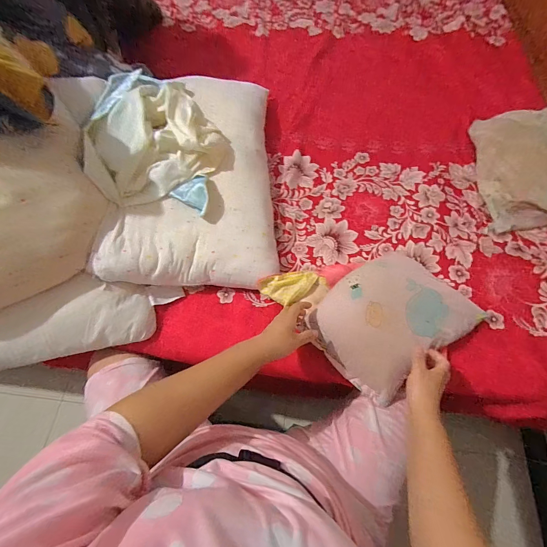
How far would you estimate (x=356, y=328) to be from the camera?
0.56 m

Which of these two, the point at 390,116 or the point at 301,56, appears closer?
the point at 390,116

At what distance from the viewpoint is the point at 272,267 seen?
25.91 inches

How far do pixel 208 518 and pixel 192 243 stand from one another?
486 millimetres

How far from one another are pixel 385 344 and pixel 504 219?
0.50 m

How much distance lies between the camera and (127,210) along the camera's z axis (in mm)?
636

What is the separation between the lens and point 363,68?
3.296 feet

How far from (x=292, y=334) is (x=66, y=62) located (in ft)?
2.71

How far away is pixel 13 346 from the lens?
610 mm

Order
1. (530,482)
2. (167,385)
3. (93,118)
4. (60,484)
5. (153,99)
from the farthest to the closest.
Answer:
(530,482), (153,99), (93,118), (167,385), (60,484)

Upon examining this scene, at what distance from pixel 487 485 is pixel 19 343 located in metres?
1.36

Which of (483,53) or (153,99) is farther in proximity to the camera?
(483,53)

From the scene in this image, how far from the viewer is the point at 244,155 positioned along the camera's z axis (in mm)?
714

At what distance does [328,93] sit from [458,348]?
33.31 inches

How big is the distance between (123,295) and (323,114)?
0.78m

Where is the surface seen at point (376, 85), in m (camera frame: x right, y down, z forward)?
(0.335, -0.613, 0.972)

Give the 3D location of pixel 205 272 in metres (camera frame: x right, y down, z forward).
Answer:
(-0.147, -0.002, 0.646)

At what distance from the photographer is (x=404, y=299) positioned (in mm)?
590

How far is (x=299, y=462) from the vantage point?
1.410ft

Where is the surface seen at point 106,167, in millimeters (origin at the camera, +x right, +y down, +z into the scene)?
(-338, -214, 603)

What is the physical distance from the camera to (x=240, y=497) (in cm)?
28.8

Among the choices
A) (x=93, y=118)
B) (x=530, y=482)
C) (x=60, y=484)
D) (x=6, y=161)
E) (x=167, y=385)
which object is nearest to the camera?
(x=60, y=484)

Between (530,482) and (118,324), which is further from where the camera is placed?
(530,482)
